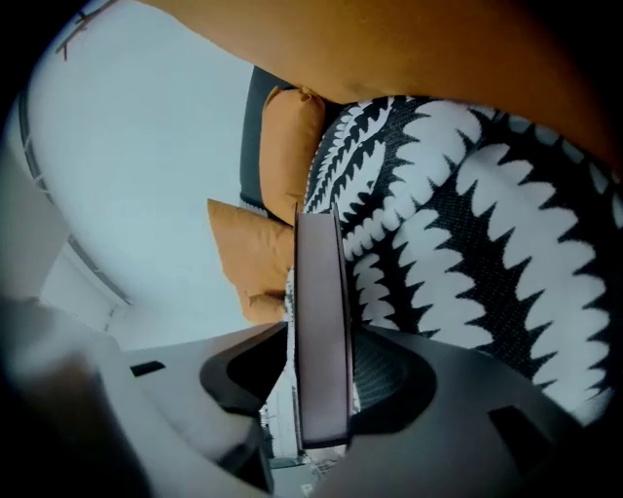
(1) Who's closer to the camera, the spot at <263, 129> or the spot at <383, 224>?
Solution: The spot at <383, 224>
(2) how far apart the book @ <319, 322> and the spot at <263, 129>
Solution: 0.379 m
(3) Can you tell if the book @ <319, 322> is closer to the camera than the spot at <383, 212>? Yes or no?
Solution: Yes
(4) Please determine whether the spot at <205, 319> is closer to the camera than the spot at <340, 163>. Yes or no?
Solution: No
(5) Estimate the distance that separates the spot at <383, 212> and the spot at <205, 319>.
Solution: 2.095 m
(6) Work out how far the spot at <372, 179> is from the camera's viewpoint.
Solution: 0.128 m
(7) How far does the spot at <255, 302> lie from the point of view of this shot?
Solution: 0.576 m
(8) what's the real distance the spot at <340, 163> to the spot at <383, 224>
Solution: 0.124 m
